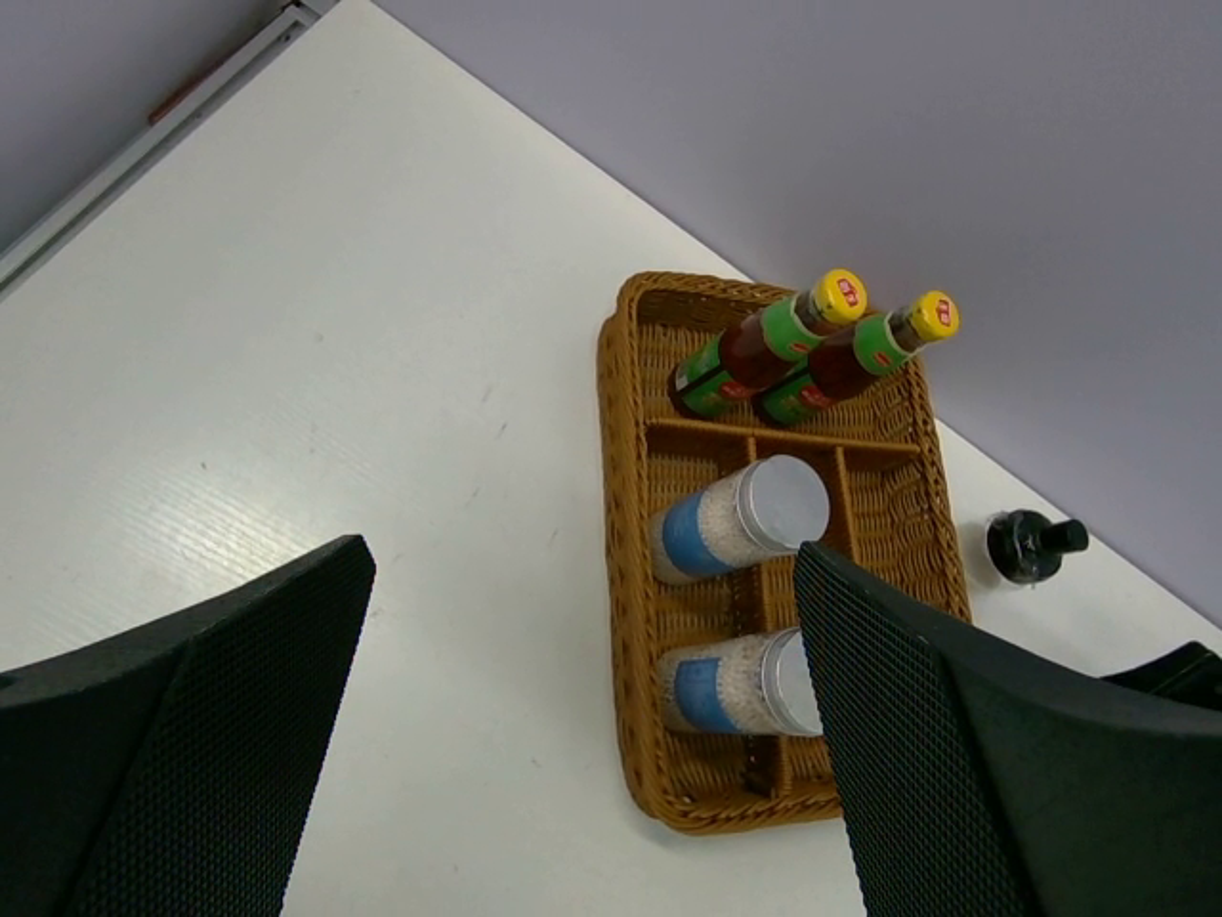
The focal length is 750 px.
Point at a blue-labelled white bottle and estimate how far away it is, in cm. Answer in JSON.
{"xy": [753, 516], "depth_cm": 42.9}
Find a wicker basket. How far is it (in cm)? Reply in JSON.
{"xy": [711, 784], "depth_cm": 52.4}
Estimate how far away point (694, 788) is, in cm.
51.8
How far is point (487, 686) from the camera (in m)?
0.493
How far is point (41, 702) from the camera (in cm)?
6.8
